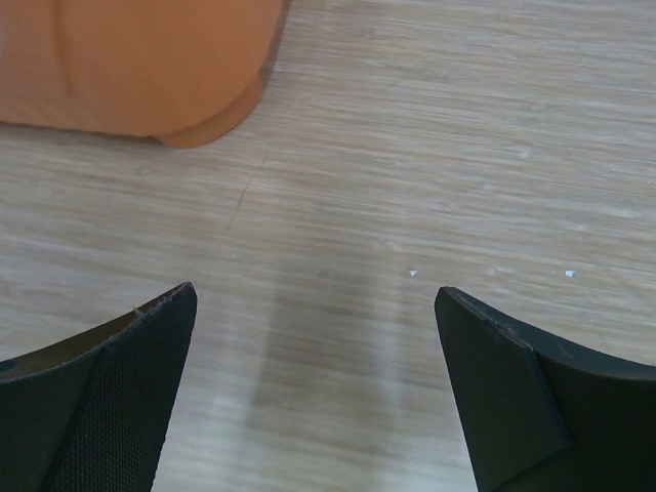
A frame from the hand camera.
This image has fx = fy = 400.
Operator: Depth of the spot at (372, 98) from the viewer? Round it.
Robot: Approximately 25cm.
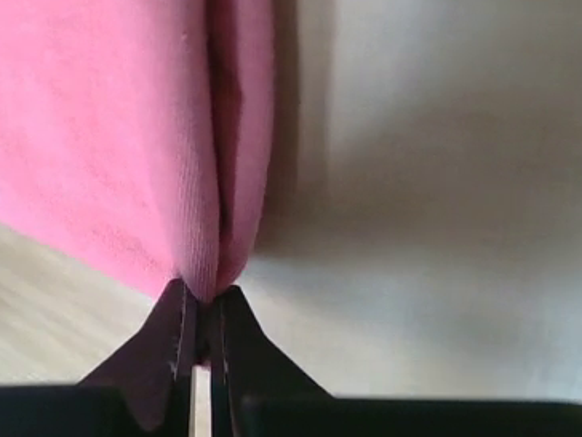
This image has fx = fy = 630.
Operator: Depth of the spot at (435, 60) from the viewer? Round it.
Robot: Approximately 10cm.
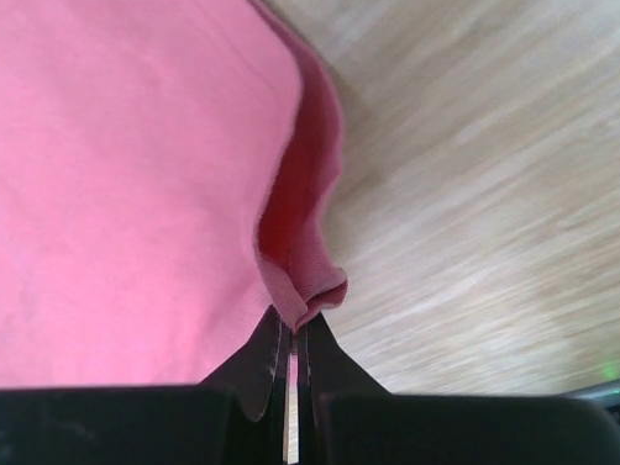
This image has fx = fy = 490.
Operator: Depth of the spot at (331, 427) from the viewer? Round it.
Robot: Approximately 4cm.
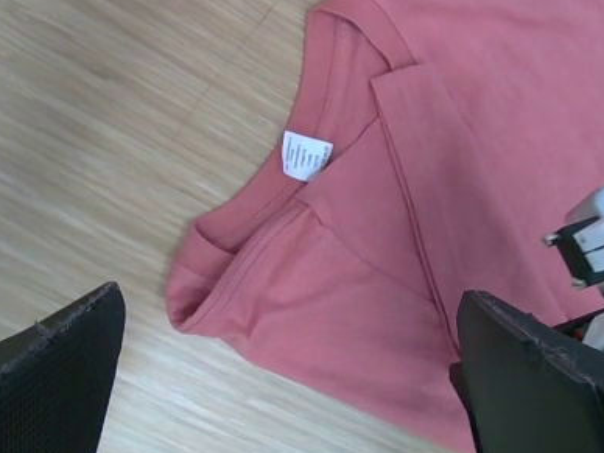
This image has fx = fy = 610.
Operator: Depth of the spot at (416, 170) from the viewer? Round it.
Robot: Approximately 39cm.
